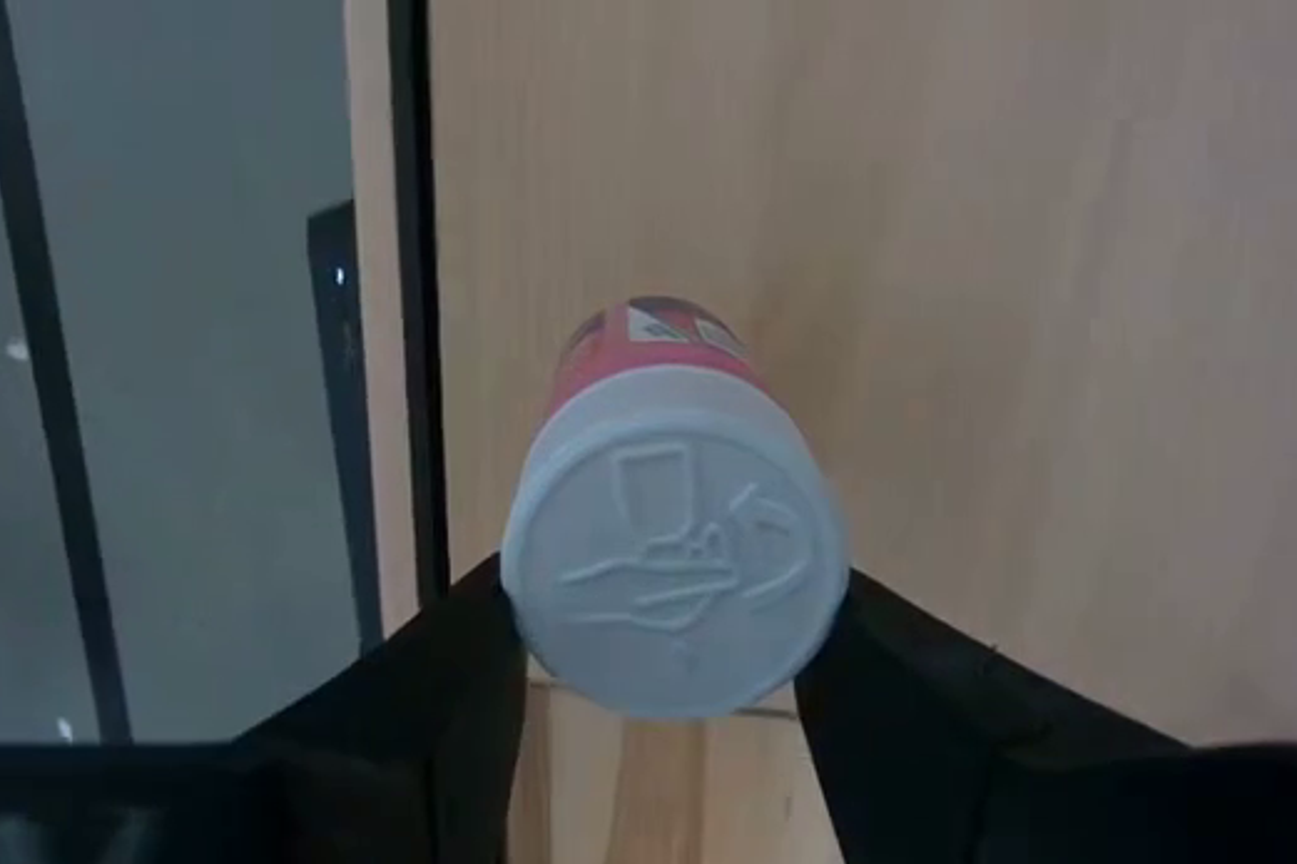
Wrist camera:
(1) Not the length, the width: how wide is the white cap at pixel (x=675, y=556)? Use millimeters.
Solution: 35
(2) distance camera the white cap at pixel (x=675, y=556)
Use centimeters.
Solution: 8.4
